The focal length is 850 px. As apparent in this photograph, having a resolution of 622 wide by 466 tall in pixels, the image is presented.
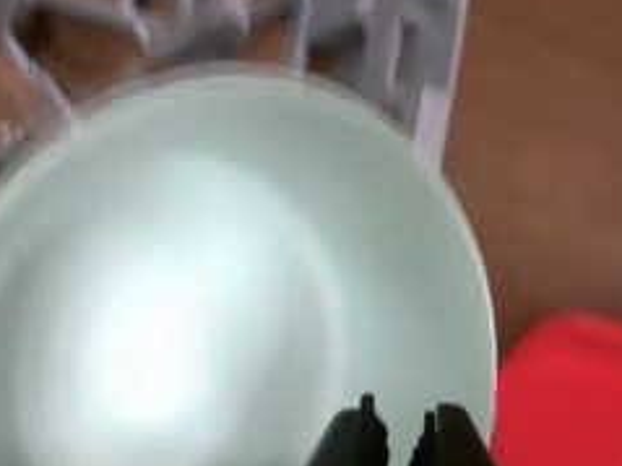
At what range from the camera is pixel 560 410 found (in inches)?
14.08

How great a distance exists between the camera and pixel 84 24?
28.3 cm

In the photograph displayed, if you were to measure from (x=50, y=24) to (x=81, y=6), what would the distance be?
1.3cm

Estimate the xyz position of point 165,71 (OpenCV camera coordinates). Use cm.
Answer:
(-4.9, -5.5, 28.9)

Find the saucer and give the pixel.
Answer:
[183,337]

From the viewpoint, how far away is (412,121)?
8.91 inches

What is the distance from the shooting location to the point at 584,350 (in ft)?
1.19

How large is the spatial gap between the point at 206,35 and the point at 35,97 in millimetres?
59

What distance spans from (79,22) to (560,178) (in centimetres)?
20.7

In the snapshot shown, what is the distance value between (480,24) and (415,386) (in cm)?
22.5

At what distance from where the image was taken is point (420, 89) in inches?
8.98

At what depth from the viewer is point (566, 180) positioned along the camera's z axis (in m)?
0.36

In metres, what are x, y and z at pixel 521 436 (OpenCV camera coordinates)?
(0.088, 0.083, 0.350)

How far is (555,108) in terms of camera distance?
1.185ft

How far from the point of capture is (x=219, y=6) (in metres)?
0.29
